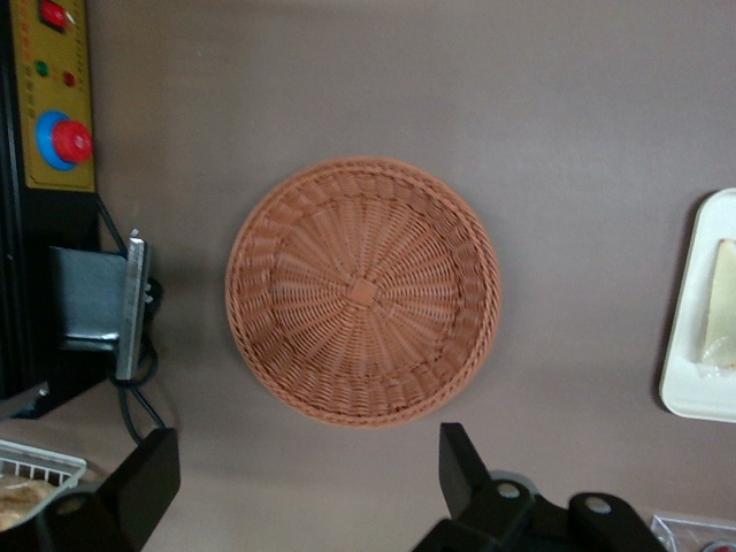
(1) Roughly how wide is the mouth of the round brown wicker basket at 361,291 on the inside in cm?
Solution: 27.6
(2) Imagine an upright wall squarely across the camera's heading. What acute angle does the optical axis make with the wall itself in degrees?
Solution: 9
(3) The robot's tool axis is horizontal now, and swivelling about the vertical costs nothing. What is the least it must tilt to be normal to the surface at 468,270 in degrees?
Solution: 28
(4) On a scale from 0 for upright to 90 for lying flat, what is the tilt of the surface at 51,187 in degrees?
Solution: 3
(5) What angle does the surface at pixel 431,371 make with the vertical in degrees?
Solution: 39
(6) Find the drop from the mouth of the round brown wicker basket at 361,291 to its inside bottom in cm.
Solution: 4.7
